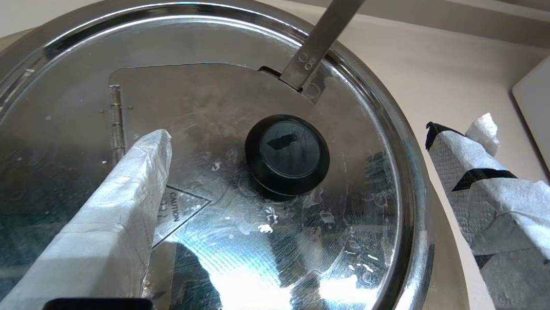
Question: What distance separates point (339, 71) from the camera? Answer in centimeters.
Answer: 21.1 centimeters

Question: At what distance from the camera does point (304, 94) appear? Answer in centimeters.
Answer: 20.1 centimeters

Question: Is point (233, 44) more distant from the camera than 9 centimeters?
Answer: yes

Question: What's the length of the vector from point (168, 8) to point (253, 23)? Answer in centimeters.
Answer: 5.3 centimeters

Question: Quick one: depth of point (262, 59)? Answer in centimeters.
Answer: 20.3 centimeters

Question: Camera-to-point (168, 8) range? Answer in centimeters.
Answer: 19.6 centimeters

